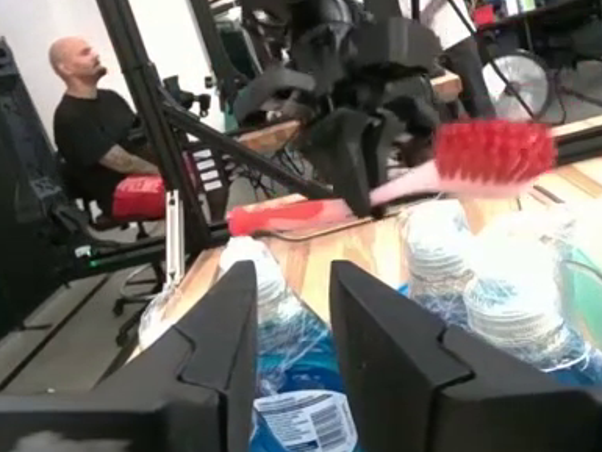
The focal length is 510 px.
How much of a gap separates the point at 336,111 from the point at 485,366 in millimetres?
322

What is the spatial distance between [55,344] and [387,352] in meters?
2.939

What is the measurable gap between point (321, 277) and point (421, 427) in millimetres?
526

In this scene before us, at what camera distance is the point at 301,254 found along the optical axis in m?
0.679

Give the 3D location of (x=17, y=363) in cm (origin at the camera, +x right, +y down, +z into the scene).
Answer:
(-146.6, 71.4, 253.6)

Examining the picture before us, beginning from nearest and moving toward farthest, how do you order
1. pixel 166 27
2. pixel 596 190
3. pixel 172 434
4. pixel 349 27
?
1. pixel 172 434
2. pixel 349 27
3. pixel 596 190
4. pixel 166 27

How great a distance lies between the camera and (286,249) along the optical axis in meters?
0.712

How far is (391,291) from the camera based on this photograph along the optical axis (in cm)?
9.2

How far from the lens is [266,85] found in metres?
0.347

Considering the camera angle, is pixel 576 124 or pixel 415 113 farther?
pixel 576 124

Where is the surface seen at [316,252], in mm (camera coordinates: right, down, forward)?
(19, 34, 669)

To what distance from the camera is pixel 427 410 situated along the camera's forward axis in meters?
0.066

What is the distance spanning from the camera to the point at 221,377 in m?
0.062

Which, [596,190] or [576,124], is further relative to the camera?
[576,124]

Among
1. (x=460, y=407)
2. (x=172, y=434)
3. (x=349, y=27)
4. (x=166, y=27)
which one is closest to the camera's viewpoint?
(x=172, y=434)

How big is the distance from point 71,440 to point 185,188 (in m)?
0.792

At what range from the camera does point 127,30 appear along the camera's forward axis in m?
0.722

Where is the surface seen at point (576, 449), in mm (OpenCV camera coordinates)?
(21, 17, 42)

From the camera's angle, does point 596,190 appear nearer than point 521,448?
No

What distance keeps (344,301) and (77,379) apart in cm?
245.2

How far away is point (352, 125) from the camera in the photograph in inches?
14.54

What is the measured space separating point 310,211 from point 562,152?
0.476 meters

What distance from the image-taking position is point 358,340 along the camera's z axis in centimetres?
9.0
